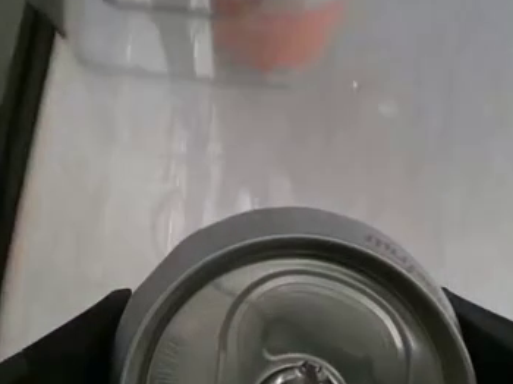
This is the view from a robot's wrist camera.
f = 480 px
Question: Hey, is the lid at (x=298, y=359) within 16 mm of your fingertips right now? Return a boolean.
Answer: False

